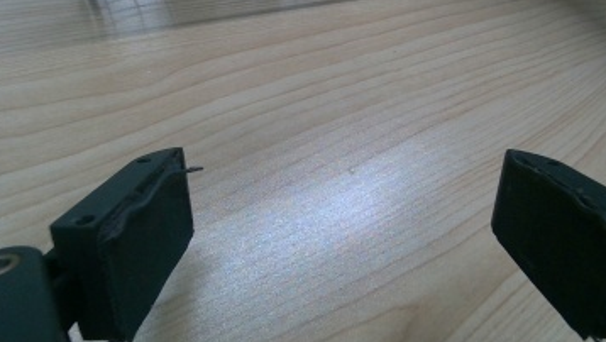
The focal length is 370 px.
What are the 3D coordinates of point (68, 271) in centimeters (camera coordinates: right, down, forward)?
(-4.1, 1.8, 6.5)

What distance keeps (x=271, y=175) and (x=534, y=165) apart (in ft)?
0.280

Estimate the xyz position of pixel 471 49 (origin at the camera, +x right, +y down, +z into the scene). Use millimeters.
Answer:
(98, -71, 209)

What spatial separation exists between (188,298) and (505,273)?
11.1cm

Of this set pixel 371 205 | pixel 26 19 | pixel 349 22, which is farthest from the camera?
pixel 349 22

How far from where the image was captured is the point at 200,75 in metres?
0.159

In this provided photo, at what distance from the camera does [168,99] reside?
0.149m

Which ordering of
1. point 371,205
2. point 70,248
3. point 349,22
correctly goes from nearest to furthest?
point 70,248
point 371,205
point 349,22

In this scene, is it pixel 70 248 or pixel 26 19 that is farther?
pixel 26 19

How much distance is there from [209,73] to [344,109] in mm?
61

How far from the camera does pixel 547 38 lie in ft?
0.766

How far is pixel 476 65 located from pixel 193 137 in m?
0.158

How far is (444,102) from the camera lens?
7.03 inches

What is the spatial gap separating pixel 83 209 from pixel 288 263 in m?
0.067

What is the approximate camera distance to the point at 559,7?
10.32 inches

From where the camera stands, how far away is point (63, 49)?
0.153m

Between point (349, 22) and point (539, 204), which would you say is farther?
point (349, 22)

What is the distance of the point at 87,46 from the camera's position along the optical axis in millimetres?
157

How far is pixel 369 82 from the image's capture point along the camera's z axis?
177 mm

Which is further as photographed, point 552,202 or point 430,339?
point 430,339

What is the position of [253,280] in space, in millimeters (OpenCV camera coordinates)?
(-16, 34, 116)

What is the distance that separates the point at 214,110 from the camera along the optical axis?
150mm

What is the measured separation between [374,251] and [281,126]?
63mm
